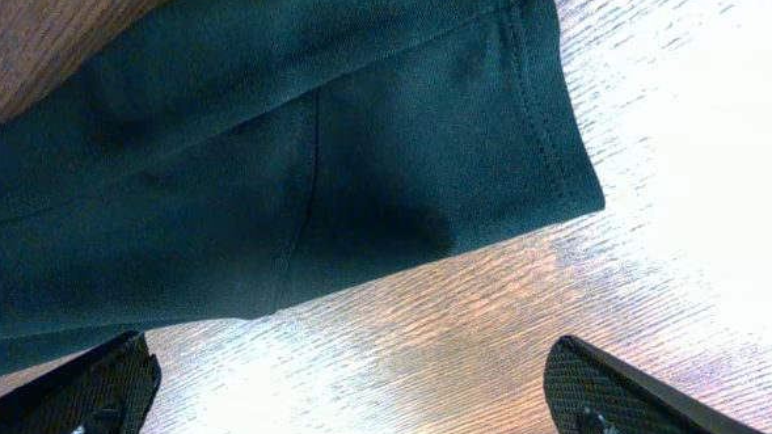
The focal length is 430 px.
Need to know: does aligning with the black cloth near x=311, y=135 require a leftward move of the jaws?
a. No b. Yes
b.
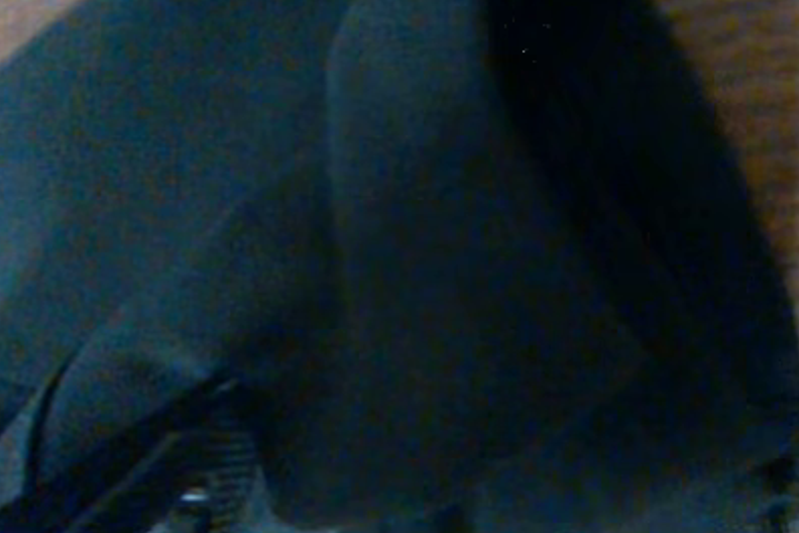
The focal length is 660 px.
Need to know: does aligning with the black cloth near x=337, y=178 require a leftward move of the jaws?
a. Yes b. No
a.
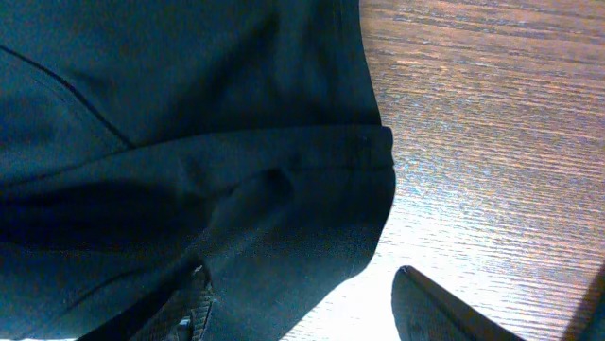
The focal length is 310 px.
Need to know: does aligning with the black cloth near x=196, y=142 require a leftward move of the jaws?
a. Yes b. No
a.
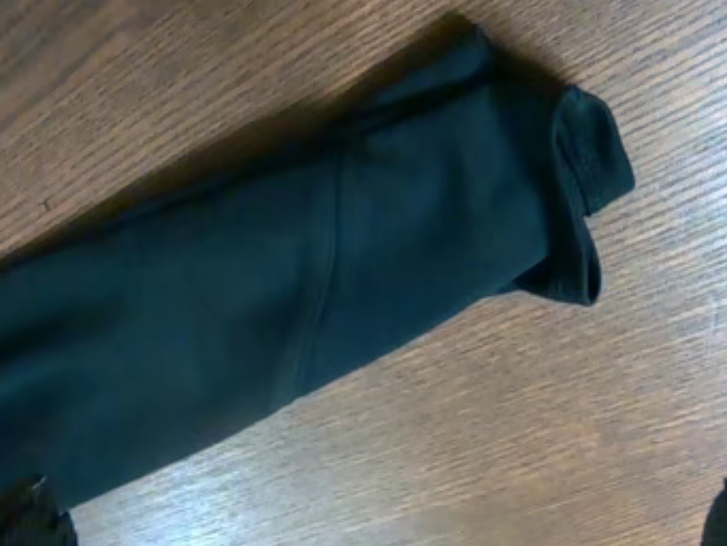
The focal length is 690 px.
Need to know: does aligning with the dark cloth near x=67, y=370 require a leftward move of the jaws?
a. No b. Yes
b.
